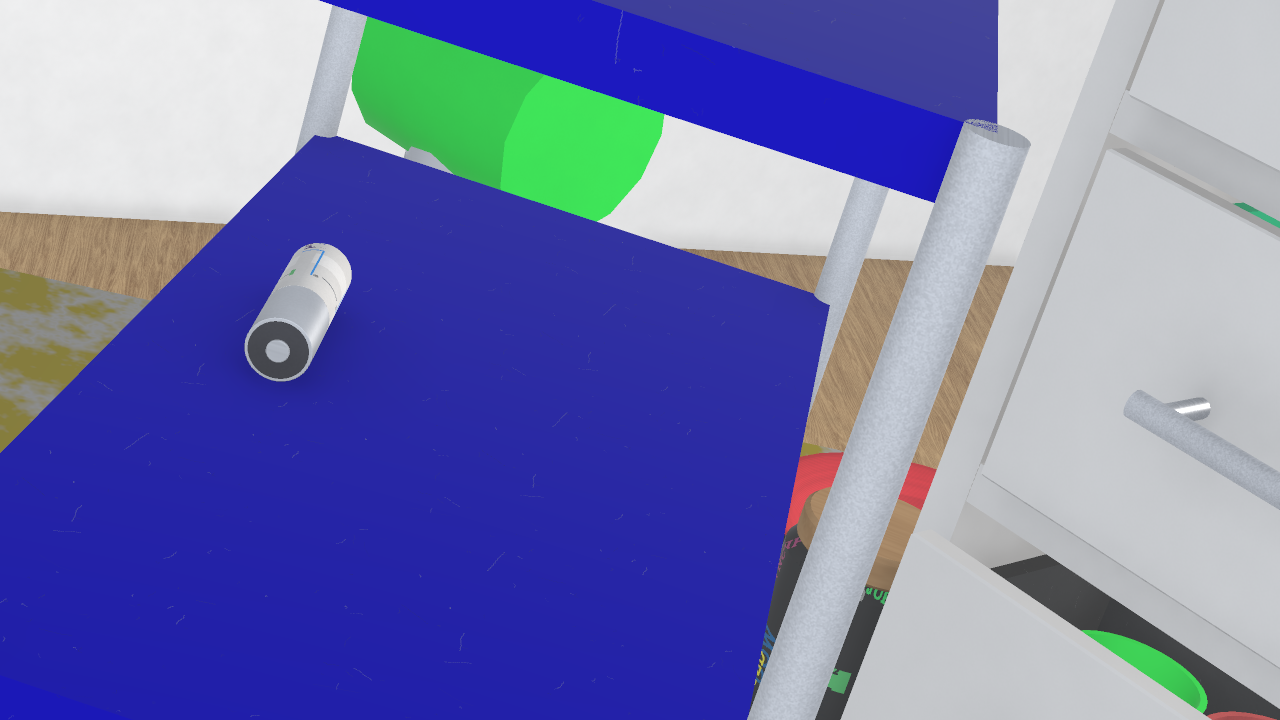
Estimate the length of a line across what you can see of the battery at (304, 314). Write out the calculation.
Physical size ≈ 2.0 cm
Opposite edges: (269, 296), (327, 326)
Apparent size = √((327 − 269)² + (326 − 296)²) = 65 px
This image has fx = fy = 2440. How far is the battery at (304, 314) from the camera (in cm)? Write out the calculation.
Depth = focal length × physical size ÷ apparent size = 2440 × 2.0 ÷ 65 = 75.1 cm
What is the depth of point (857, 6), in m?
0.553
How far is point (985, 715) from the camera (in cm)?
91.0
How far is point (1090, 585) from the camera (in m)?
1.034
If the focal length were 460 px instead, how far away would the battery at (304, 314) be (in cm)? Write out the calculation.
Depth = focal length × physical size ÷ apparent size = 460 × 2.0 ÷ 65 = 14.2 cm
